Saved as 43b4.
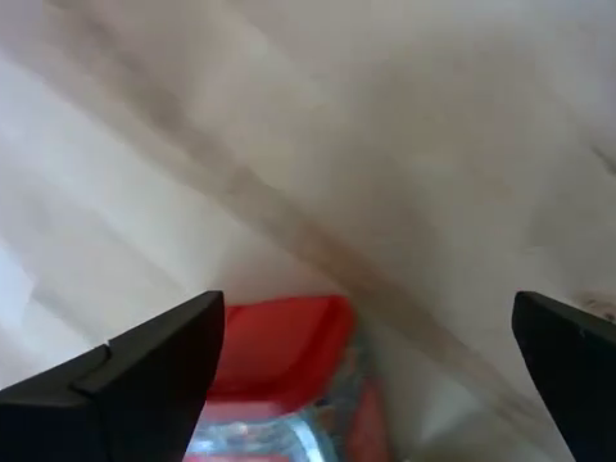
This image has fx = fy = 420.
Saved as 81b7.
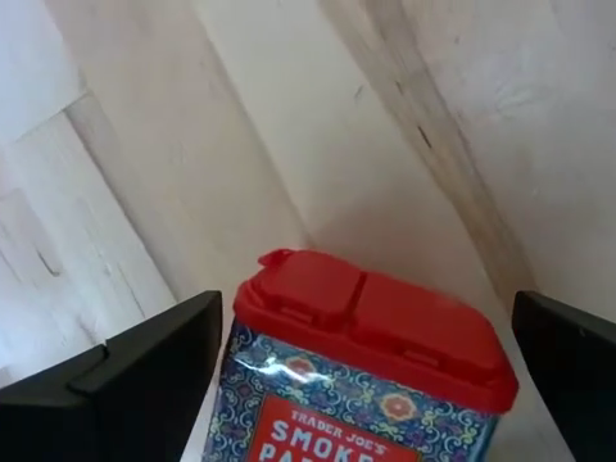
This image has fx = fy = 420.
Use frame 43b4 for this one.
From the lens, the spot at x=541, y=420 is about 13 centimetres away.
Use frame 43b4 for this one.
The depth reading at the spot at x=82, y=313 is 18 centimetres.
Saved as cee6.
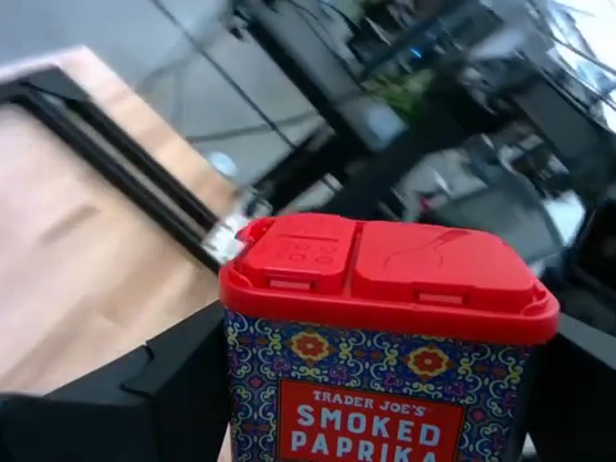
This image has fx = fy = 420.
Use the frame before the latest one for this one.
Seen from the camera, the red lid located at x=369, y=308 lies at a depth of 10 centimetres.
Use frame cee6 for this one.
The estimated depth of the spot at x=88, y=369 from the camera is 42 centimetres.
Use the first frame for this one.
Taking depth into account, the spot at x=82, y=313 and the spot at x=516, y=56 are 18 centimetres apart.
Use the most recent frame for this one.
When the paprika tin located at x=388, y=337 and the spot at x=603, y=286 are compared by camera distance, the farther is the spot at x=603, y=286.
